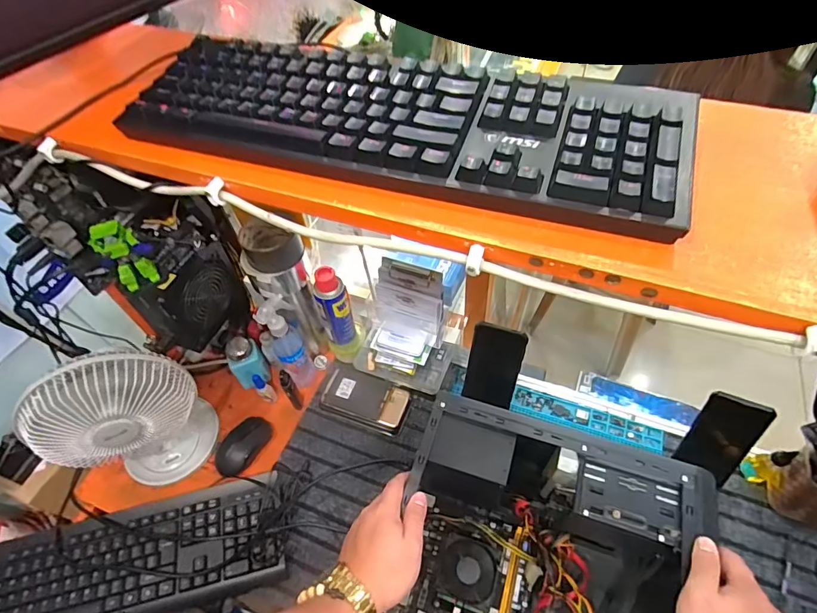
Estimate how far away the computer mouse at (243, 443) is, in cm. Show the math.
Edges: (267, 420), (218, 473)
Actual size ≈ 11.6 cm
Size in pixels = √((267 − 218)² + (473 − 420)²) = 72 px
Focal length ≈ 450 px
Depth = focal length × actual size ÷ size in pixels = 450 × 11.6 ÷ 72 = 72.5 cm
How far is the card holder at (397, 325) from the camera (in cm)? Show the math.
Edges: (427, 268), (397, 384)
Actual size ≈ 19.0 cm
Size in pixels = √((427 − 397)² + (384 − 268)²) = 120 px
Depth = focal length × actual size ÷ size in pixels = 450 × 19.0 ÷ 120 = 71.2 cm
